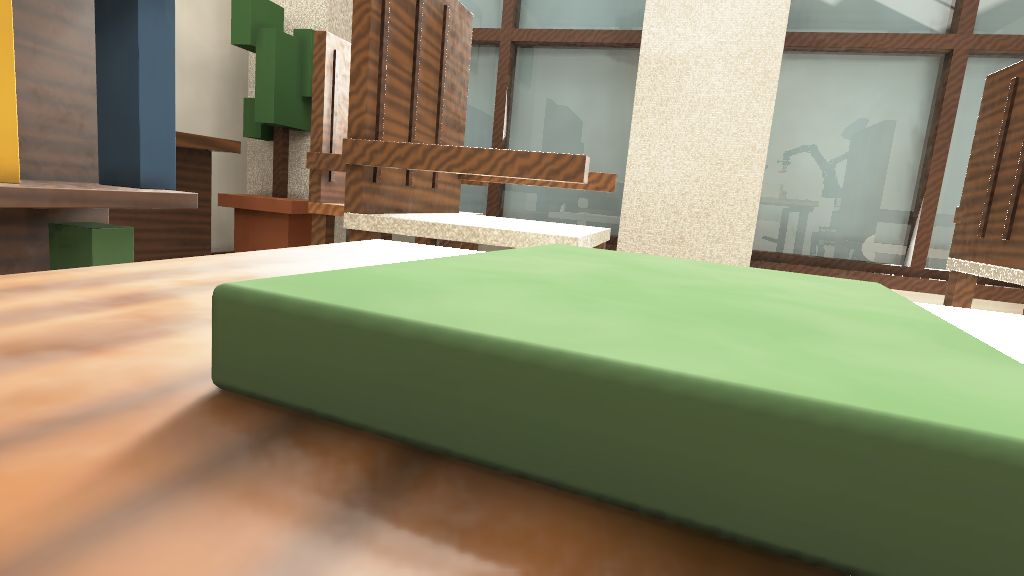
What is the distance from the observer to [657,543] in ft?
0.27

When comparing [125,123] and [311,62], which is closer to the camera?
[125,123]

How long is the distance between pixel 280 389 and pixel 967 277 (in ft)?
8.04

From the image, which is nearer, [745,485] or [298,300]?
[745,485]

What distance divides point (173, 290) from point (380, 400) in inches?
6.27

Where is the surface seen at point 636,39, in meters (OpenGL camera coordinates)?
(0.573, 1.144, -2.636)

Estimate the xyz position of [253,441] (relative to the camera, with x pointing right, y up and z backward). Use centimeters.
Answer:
(-4.7, -2.8, -10.4)

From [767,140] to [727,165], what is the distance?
0.17 meters

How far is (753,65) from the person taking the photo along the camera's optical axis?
87.91 inches

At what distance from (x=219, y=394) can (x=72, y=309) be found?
9.7cm

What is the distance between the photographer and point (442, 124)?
1.84 meters

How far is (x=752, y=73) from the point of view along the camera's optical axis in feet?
7.34

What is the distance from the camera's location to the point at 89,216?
112.4 cm

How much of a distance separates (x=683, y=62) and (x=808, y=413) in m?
2.49

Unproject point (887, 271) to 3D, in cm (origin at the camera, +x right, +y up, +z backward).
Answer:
(162.7, 7.1, -248.1)

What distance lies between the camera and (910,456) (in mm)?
73

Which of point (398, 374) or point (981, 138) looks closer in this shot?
point (398, 374)

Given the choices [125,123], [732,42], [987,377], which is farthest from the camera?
[732,42]

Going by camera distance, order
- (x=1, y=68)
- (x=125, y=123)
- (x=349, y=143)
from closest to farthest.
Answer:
(x=1, y=68), (x=125, y=123), (x=349, y=143)

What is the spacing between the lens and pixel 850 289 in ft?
0.72

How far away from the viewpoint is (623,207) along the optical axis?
2.44 meters

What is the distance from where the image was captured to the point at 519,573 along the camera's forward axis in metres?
0.07

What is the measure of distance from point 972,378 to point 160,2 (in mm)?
1307
